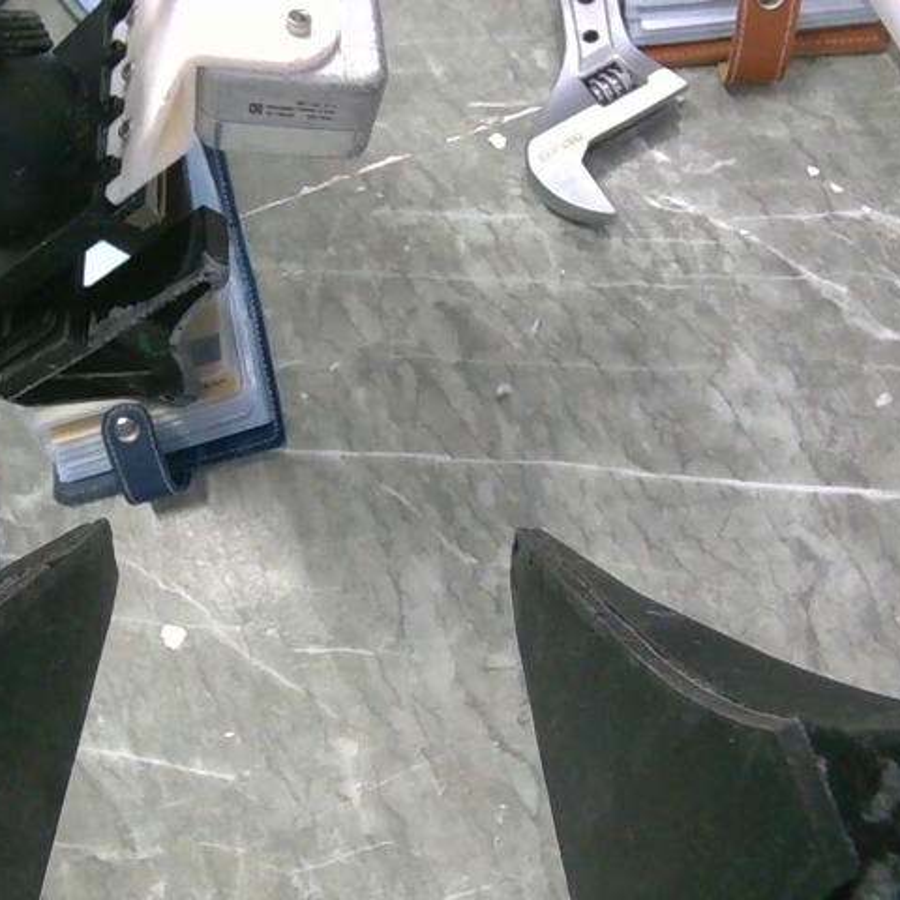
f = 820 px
If the photo were rotated a quarter turn counterclockwise, would the wrench near (614, 89) end up nearer the top or bottom?
top
Would the wrench near (614, 89) get closer to the centre if the camera's view shifted right?
yes
